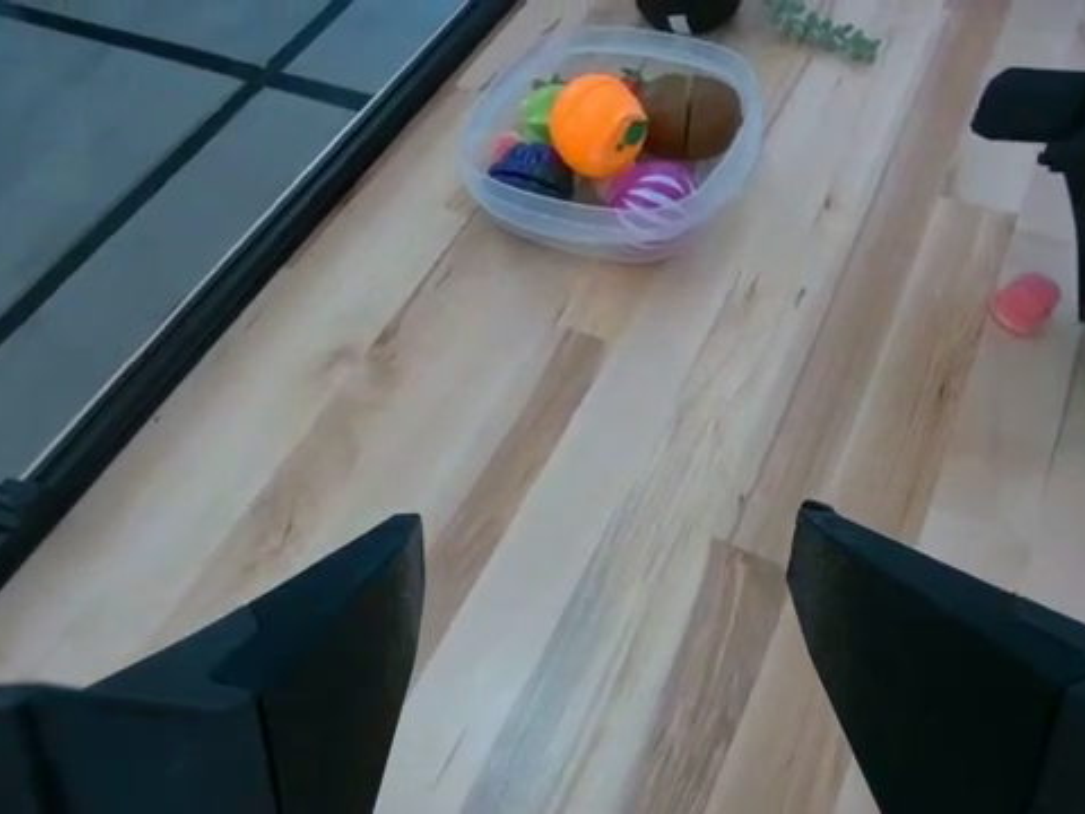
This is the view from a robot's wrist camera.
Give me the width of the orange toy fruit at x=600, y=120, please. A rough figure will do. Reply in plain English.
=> roughly 2 in
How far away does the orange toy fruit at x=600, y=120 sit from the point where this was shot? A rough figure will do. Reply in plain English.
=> The orange toy fruit at x=600, y=120 sits about 16 in away.
